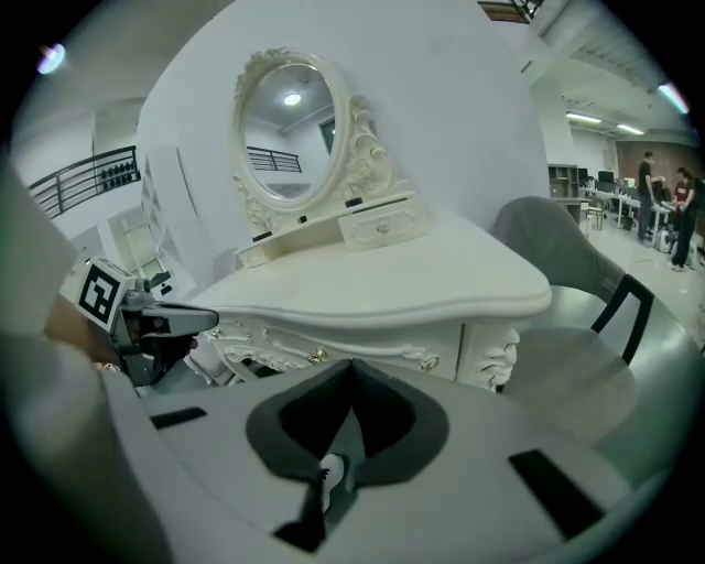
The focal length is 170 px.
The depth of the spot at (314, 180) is 0.55 metres.
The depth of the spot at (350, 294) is 0.20 metres.
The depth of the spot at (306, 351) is 0.28 metres.
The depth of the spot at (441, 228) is 0.33 metres.
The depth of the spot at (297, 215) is 0.58 metres.
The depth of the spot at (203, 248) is 1.01 metres.
